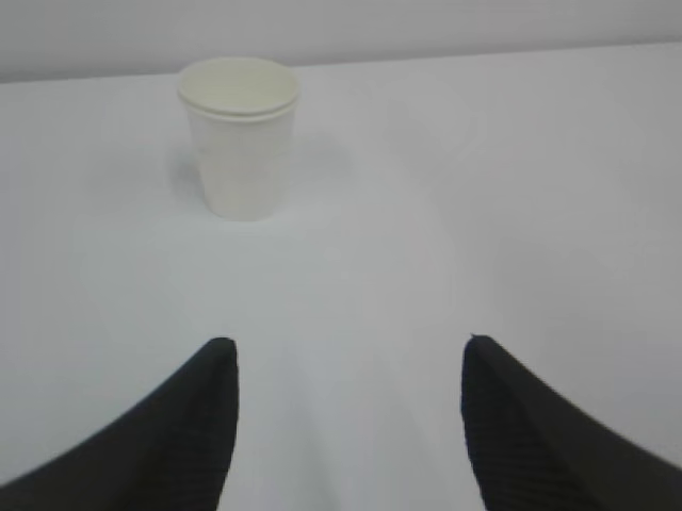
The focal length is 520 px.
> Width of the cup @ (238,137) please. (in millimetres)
Around 58 mm, I'd say.
